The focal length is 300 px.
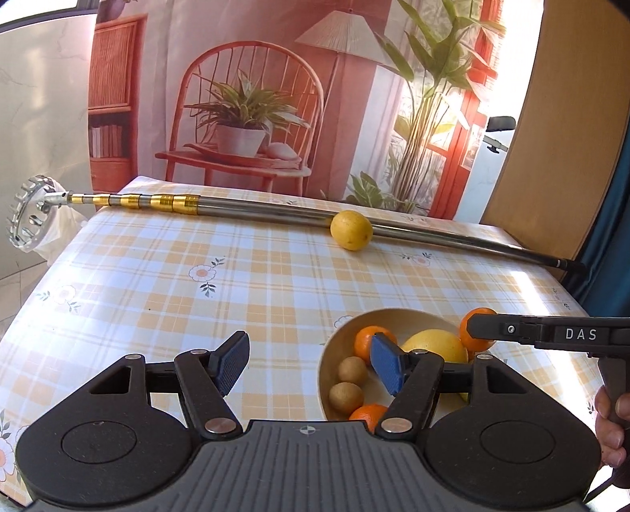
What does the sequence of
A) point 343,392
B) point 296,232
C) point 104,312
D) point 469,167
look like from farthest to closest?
point 469,167 > point 296,232 > point 104,312 > point 343,392

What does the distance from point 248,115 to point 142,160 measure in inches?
13.74

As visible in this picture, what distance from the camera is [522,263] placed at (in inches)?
21.09

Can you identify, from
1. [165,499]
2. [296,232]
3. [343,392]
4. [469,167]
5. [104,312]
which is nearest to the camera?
[165,499]

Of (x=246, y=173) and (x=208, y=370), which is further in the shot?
(x=246, y=173)

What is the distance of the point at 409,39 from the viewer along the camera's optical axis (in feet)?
2.053

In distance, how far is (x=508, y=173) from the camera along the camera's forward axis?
2.233 feet

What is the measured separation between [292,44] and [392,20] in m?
0.279

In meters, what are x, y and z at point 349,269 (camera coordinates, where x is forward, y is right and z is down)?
(0.389, 0.044, 0.017)

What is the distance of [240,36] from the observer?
60.5cm

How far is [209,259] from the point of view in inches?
13.61

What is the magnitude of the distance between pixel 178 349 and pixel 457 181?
35.60 inches

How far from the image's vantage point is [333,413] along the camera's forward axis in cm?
19.1

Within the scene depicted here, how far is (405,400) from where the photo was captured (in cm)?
7.0

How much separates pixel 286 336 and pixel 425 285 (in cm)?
21.9

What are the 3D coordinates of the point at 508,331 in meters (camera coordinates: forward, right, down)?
(0.170, 0.133, 0.050)

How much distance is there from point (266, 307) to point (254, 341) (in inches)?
1.85

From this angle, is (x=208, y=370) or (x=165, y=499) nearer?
(x=165, y=499)

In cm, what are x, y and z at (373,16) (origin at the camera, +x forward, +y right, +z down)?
(58.8, 15.7, -62.9)

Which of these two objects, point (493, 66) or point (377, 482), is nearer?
point (377, 482)

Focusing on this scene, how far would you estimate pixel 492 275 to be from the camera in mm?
460

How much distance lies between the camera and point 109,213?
0.384 meters

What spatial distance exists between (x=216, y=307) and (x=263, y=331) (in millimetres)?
56
